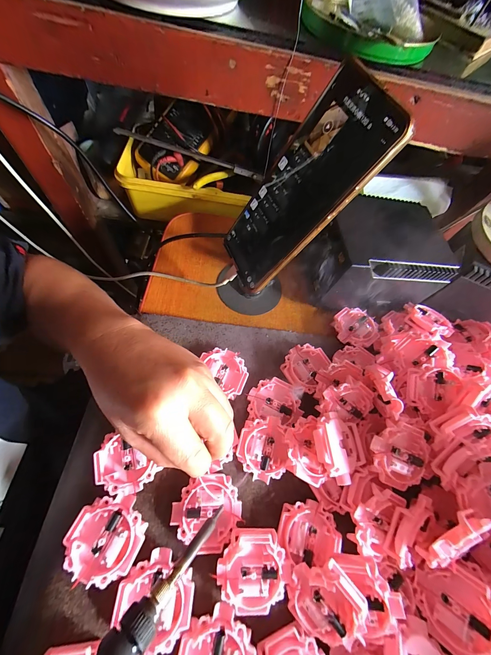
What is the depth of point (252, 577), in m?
0.172
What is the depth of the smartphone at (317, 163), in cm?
20.4
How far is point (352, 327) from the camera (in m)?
0.291
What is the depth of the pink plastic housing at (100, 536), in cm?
18.7
